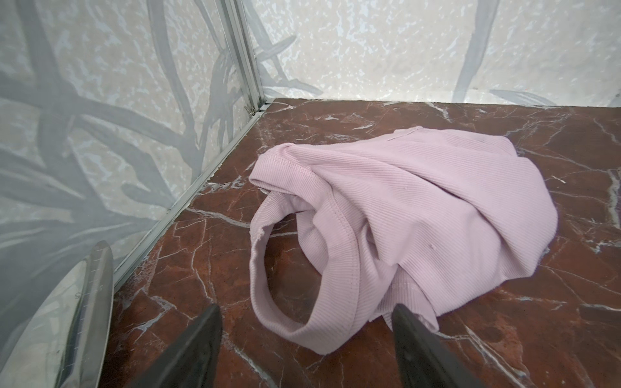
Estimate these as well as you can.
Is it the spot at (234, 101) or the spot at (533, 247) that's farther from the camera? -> the spot at (234, 101)
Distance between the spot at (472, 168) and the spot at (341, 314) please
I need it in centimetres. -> 13.1cm
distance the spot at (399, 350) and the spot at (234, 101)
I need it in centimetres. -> 46.2cm
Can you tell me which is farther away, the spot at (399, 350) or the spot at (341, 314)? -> the spot at (341, 314)
